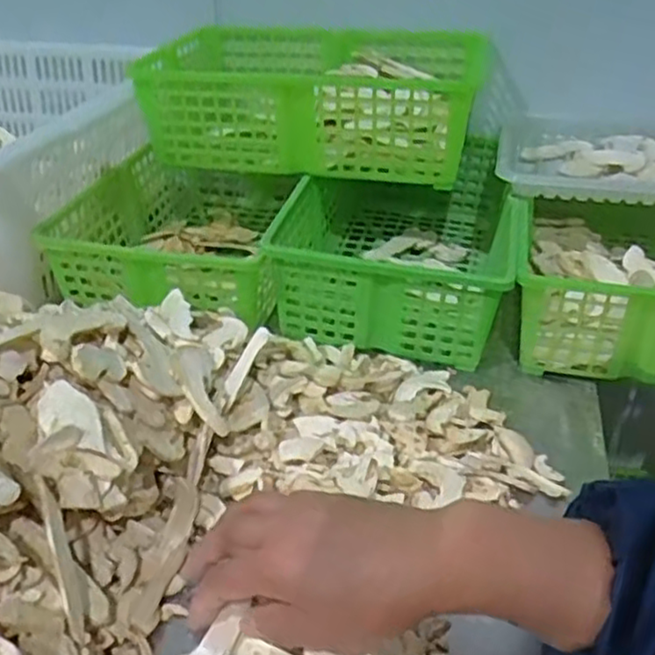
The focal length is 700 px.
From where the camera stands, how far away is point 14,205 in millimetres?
613

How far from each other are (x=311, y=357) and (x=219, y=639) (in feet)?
0.88

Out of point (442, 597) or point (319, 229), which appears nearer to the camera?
point (442, 597)

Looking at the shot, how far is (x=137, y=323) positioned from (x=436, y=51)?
1.717ft

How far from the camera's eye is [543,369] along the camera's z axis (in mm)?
619

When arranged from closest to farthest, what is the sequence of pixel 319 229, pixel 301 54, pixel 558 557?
pixel 558 557
pixel 319 229
pixel 301 54

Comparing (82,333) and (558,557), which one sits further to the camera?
(82,333)

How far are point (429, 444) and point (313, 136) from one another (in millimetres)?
343

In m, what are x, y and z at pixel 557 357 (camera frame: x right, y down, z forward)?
(0.200, 0.026, 0.609)

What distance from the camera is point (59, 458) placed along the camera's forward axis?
409 mm

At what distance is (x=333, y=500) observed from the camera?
403 millimetres

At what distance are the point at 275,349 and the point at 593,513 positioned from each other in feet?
1.00

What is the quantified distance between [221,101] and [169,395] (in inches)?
13.27

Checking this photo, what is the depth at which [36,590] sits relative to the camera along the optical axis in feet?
1.19

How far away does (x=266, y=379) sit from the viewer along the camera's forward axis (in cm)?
57.4

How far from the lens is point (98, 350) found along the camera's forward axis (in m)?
0.48

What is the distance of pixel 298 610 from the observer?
14.86 inches

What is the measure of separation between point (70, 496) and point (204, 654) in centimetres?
11.8

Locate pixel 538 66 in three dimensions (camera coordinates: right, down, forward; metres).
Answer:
(0.233, -0.288, 0.772)

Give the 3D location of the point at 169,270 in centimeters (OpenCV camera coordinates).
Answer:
(-13.9, -5.0, 61.4)

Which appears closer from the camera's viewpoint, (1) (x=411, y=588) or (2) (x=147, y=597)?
(1) (x=411, y=588)

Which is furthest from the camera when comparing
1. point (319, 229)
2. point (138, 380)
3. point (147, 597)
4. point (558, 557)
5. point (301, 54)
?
point (301, 54)

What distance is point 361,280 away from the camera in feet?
1.94
